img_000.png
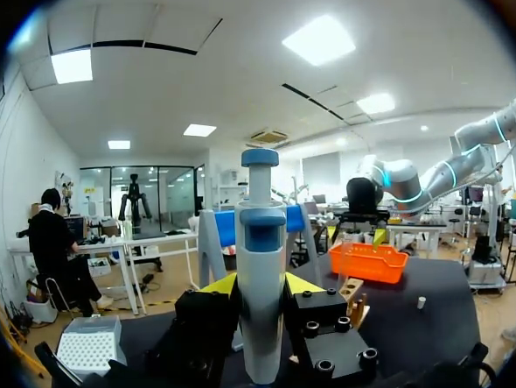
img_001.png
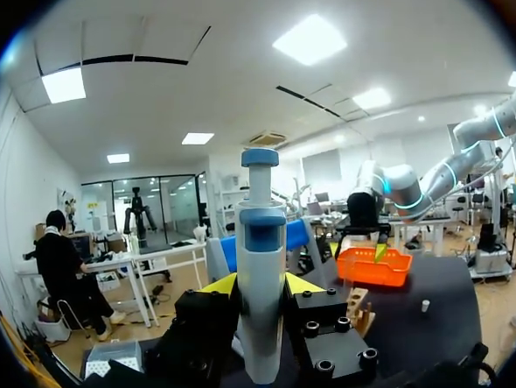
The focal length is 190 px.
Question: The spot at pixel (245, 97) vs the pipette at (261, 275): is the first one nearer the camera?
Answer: no

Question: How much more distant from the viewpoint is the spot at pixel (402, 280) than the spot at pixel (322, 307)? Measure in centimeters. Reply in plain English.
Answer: 35.6 cm more distance.

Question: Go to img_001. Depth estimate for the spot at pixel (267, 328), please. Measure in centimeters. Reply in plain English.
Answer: 7.4 cm, roughly.

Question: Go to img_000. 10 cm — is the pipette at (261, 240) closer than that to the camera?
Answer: yes

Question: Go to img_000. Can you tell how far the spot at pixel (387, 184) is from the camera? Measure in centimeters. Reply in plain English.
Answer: Depth: 45.6 cm.

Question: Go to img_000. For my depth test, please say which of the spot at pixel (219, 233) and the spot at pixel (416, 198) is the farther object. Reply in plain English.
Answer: I think the spot at pixel (416, 198).

